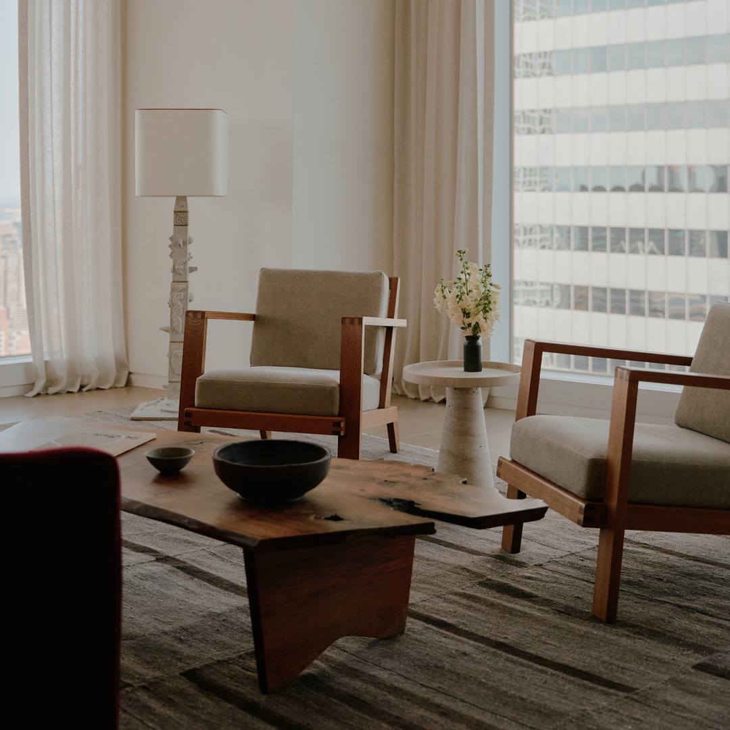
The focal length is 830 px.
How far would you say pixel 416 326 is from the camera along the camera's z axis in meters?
5.15

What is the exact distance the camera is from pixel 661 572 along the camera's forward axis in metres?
2.24

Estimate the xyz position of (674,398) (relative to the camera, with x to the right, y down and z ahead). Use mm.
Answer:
(1568, 169, 4207)

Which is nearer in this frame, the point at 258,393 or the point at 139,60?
the point at 258,393

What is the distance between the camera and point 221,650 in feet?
5.69

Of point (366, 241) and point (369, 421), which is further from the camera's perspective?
point (366, 241)

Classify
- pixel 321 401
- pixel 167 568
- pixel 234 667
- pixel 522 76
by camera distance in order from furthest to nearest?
pixel 522 76
pixel 321 401
pixel 167 568
pixel 234 667

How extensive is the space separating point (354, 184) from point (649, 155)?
168cm

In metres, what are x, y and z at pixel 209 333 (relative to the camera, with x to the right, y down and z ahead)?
(-0.94, -0.19, 5.00)

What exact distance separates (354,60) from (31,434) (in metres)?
3.48

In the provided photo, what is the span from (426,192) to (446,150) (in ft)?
0.90

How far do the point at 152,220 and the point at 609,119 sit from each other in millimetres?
2842

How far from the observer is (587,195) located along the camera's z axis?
4.69 metres

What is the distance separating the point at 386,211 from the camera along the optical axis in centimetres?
527

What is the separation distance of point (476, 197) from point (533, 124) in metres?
0.55

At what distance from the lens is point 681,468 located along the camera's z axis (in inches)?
74.3

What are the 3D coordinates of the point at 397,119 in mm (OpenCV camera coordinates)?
(201, -1535, 5195)

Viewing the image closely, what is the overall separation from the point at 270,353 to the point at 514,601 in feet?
5.85

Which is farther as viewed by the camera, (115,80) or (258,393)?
(115,80)

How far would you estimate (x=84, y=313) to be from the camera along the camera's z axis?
17.4ft

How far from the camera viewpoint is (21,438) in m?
2.11

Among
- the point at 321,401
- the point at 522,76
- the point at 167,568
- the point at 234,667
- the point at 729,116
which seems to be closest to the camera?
the point at 234,667

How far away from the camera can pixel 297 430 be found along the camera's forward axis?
2975mm
